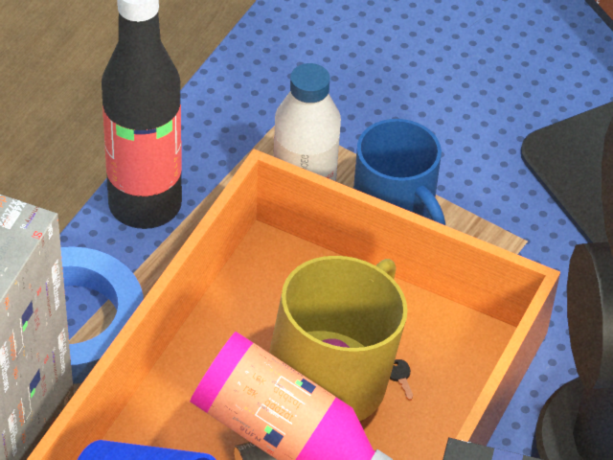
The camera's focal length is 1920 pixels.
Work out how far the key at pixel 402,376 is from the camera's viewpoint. The camera sees the key at pixel 402,376 at a depth of 4.8 ft.
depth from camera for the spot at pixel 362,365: The camera sees the spot at pixel 362,365 at a depth of 4.4 ft.
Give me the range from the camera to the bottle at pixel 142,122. The distance between the lens and the bottle at pixel 142,122 is 4.8 ft.
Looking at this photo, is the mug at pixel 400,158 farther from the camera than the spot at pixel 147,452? Yes
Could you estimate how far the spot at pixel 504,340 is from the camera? The distance between the camera and the spot at pixel 504,340 comes out to 4.9 ft.
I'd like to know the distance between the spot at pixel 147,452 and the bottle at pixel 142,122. From the spot at pixel 147,452 to the bottle at pixel 142,122 it is 1.0 ft.
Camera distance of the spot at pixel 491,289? The spot at pixel 491,289 is at a depth of 4.8 ft.
